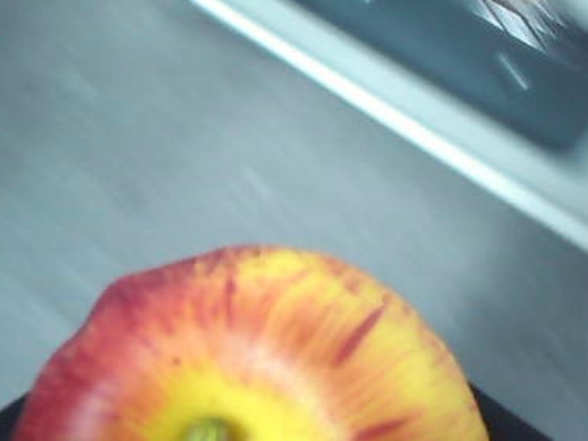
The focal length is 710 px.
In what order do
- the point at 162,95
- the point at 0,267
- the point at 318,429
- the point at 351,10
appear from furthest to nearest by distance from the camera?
1. the point at 162,95
2. the point at 0,267
3. the point at 351,10
4. the point at 318,429

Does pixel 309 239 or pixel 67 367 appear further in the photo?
pixel 309 239

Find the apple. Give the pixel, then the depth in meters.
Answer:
(248,435), 0.086 meters

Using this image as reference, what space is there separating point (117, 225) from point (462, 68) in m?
0.19

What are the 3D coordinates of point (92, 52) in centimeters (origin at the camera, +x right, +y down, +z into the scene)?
(-11.8, -9.8, 41.4)

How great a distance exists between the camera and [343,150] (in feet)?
1.29

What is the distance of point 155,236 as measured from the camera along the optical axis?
14.70 inches

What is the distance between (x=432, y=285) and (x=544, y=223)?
6.8 centimetres

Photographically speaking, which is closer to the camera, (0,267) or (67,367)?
(67,367)

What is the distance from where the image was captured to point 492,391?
34.7 centimetres

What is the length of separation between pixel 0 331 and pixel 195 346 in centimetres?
30.3

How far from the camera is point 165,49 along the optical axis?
0.41 metres

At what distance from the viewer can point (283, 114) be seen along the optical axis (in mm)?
400

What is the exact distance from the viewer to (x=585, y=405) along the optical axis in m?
0.34

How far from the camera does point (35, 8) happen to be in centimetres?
42.5

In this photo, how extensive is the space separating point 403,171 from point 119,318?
0.31m

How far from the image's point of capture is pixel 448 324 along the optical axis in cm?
35.8

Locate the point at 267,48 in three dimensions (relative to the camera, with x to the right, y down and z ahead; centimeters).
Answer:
(-1.4, -9.4, 39.0)
